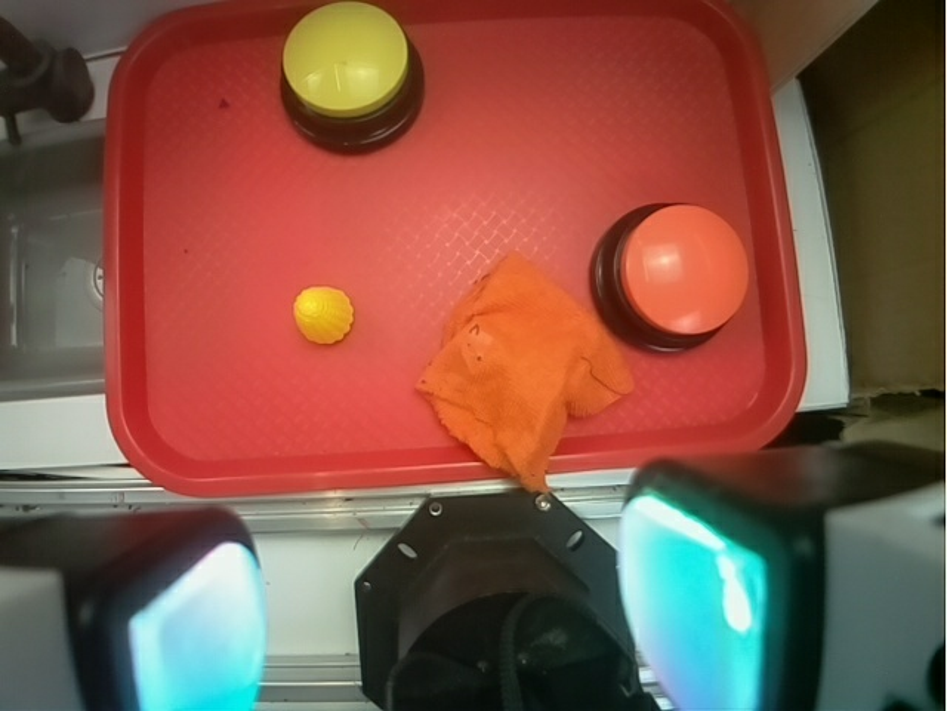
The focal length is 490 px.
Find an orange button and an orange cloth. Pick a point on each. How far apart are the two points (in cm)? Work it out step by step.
Orange button: pixel (685, 273), depth ≈ 25.2 cm
Orange cloth: pixel (524, 362), depth ≈ 25.6 cm
Gap in the image plane ≈ 9.6 cm
Depth gap = 25.6 - 25.2 = 0.4 cm
Straight-line distance = √(gap in the image plane² + depth gap²) = √(9.6² + 0.4²) = 9.6 cm
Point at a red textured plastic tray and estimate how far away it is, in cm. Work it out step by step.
Pixel: (570, 114)
Opposite edges: (106, 256), (786, 216)
Size in pixels = √((786 - 106)² + (256 - 216)²) = 681 px
Physical size ≈ 40.4 cm
Distance from the camera = focal length · physical size / size in pixels = 490 · 40.4 / 681 = 29.1 cm
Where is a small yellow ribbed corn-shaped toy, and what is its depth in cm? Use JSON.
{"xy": [323, 311], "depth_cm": 26.5}
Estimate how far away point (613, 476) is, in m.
0.273
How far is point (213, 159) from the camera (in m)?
0.297
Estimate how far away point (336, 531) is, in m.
0.282
